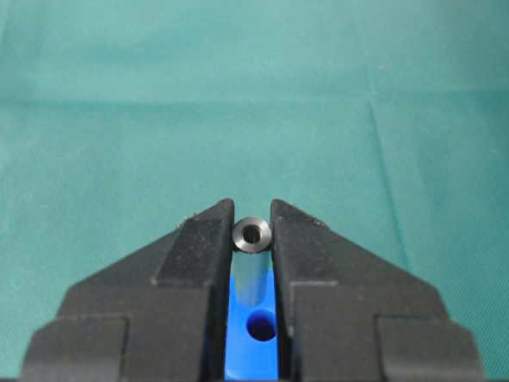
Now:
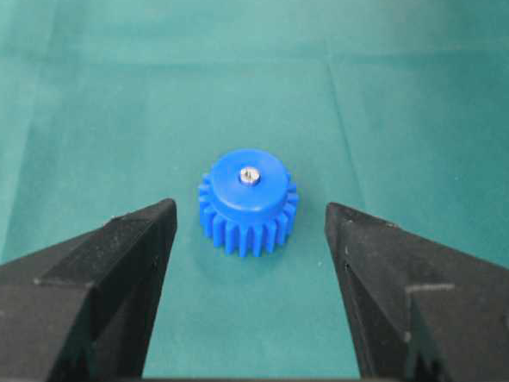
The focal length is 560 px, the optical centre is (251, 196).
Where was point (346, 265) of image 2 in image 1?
on the gripper
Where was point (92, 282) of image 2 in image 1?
on the gripper
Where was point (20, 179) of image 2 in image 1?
out of view
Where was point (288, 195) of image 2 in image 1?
hidden
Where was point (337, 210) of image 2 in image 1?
on the gripper
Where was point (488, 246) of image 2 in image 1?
out of view
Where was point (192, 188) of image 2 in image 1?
hidden
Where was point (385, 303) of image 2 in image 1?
on the gripper
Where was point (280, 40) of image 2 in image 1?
[305, 68]
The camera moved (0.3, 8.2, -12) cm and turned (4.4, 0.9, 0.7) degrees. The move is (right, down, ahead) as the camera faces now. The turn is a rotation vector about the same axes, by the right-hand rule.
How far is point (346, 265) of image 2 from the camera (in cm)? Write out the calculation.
Same point in image 1: it moves with the camera, so can't triangulate
Depth by eye ≈ 13.9 cm
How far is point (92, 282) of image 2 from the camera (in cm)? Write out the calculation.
Same point in image 1: it moves with the camera, so can't triangulate
Depth by eye ≈ 9.8 cm
